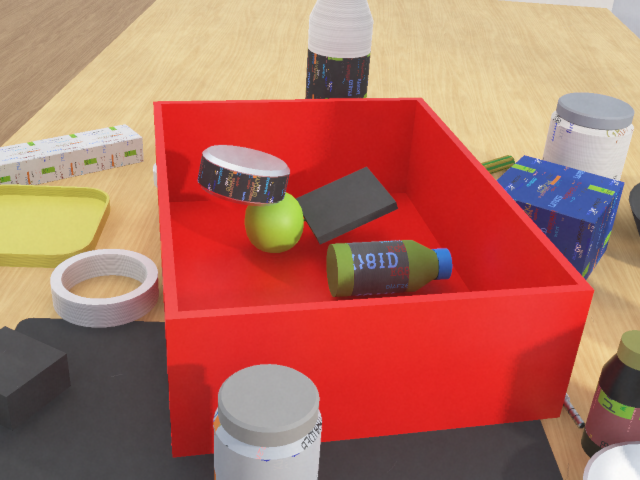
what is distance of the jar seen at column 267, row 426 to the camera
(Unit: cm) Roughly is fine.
Looks like 44 cm.
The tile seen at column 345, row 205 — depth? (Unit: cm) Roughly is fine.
I'd say 79 cm.
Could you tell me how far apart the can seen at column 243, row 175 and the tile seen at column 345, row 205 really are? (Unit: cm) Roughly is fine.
Estimated: 13 cm.
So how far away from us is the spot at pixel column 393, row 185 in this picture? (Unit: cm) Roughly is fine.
Roughly 94 cm.
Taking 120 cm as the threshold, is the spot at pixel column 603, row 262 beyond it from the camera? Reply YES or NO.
NO
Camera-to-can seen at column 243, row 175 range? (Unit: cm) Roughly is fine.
That's 71 cm.
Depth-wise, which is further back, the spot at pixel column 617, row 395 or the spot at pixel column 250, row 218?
The spot at pixel column 250, row 218, it's more distant.
